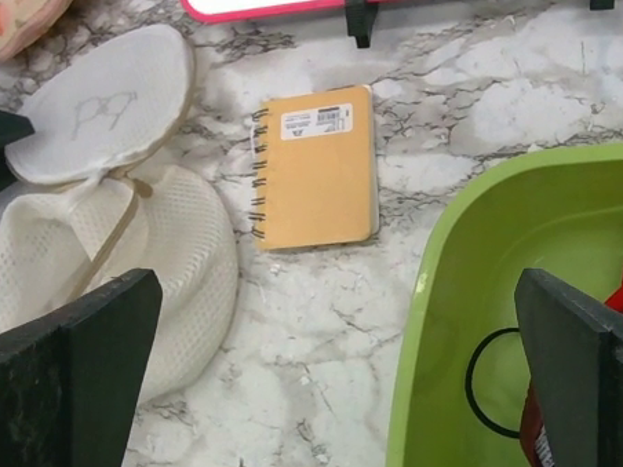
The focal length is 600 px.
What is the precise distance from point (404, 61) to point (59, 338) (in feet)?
1.083

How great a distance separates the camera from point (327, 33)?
0.420 m

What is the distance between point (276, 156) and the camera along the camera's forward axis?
40.0cm

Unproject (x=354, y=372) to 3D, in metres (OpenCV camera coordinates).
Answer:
(0.027, 0.082, 0.357)

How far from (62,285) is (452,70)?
28.3 centimetres

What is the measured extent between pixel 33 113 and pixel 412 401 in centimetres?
38.3

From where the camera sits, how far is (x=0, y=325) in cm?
39.0

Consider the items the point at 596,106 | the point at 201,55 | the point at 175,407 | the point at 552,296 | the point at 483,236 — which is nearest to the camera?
the point at 552,296

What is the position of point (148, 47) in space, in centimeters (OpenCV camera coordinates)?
(-12.6, -14.5, 46.8)

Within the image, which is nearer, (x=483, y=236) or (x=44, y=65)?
(x=483, y=236)

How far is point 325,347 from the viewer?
368mm

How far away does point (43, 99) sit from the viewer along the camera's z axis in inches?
19.29

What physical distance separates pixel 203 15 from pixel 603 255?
1.004 ft

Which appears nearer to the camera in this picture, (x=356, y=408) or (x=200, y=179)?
(x=356, y=408)

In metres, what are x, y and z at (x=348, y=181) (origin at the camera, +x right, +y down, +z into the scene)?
(0.024, -0.033, 0.376)

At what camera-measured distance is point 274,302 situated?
15.35 inches

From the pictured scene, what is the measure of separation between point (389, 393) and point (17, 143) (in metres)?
0.329

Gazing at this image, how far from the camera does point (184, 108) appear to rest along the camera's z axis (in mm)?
418

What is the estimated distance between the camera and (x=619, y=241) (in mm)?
300

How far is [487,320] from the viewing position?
0.315 meters

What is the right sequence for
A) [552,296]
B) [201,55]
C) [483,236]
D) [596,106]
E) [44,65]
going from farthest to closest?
[44,65], [201,55], [596,106], [483,236], [552,296]

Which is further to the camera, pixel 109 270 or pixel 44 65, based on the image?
pixel 44 65

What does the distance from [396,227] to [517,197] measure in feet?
0.326
